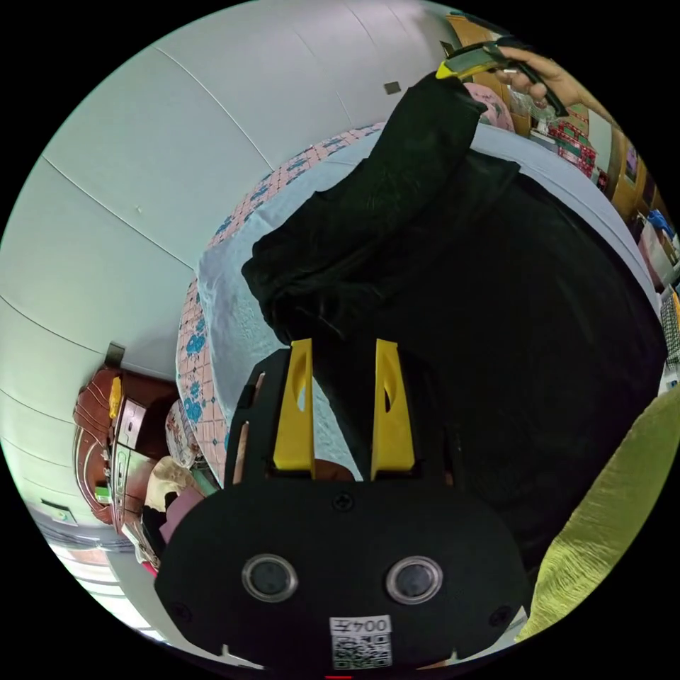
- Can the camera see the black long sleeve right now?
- yep
